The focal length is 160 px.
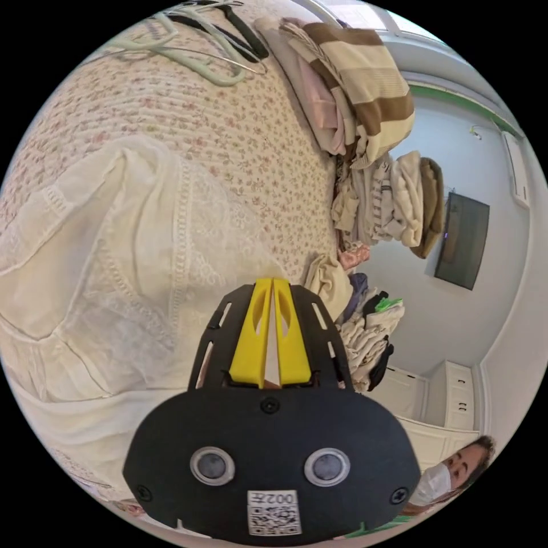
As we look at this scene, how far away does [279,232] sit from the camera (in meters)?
0.300

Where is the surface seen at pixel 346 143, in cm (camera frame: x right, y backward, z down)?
(15.1, -25.7, -29.7)

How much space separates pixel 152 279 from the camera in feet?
0.433

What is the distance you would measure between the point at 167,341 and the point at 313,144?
47.1 cm

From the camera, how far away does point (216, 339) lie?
0.073m

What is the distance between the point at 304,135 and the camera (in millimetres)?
264

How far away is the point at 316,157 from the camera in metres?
0.318

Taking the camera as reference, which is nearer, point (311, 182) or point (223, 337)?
point (223, 337)

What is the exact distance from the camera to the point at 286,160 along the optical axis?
0.842 ft

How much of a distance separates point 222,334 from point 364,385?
1.969ft

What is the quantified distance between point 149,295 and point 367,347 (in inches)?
23.46

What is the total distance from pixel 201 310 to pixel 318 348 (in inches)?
6.75

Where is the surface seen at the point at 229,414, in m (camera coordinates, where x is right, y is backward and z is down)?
(-0.016, -0.042, 0.046)

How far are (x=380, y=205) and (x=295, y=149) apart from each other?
0.833 feet

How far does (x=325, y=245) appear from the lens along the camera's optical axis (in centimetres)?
46.9

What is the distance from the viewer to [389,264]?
188.0 cm

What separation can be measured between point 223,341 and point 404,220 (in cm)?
44.0

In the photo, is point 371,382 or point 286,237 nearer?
point 286,237

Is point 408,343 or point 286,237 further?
point 408,343

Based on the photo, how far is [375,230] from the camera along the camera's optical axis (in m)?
0.387

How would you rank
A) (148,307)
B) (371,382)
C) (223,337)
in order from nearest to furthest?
1. (223,337)
2. (148,307)
3. (371,382)

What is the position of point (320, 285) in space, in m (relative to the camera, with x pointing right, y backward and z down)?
(0.107, -0.392, 0.013)

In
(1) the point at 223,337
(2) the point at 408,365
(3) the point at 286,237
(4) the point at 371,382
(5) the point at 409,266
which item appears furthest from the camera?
(2) the point at 408,365
